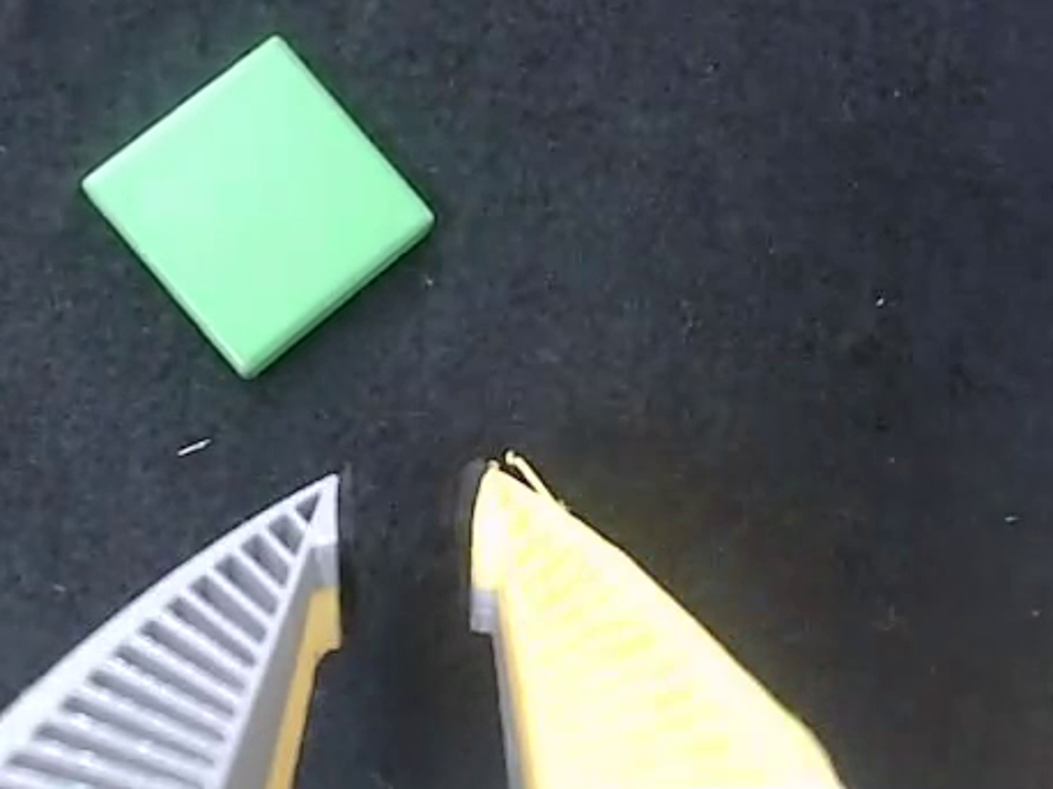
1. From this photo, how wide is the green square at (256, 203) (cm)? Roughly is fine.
3 cm.
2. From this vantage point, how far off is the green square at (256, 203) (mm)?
139 mm.
